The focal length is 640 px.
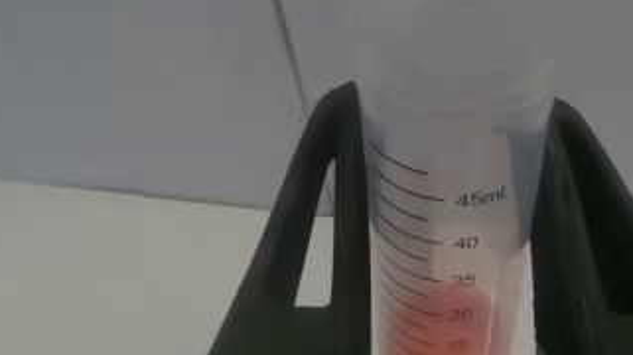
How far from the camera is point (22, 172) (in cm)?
61.6

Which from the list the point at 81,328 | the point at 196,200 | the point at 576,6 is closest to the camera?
the point at 576,6

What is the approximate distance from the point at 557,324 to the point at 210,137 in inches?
16.47

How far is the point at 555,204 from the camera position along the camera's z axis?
0.317ft

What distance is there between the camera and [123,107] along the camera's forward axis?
1.659 ft

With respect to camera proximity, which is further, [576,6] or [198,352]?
[198,352]

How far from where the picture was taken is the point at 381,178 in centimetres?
11.6

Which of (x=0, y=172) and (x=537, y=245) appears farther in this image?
(x=0, y=172)

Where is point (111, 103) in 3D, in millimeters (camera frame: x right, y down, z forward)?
(-155, -57, 507)

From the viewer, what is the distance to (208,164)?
511 millimetres

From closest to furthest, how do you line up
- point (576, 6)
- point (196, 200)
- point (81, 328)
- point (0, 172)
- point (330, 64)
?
point (576, 6)
point (330, 64)
point (81, 328)
point (196, 200)
point (0, 172)

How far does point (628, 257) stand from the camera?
0.085 meters

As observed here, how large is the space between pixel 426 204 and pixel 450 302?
2.3cm

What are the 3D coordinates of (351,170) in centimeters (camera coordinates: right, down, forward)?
(0.6, -0.1, 10.7)

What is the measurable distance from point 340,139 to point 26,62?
0.466 meters

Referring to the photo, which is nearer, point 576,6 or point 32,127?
point 576,6

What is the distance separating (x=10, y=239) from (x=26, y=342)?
0.125 m

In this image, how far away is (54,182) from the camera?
60.7 cm

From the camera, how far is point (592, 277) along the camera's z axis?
0.271ft

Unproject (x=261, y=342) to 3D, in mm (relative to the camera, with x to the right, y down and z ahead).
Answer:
(-6, 19, 79)

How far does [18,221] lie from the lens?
0.583 meters

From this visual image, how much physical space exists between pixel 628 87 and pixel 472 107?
0.910 feet

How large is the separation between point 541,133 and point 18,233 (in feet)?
1.790
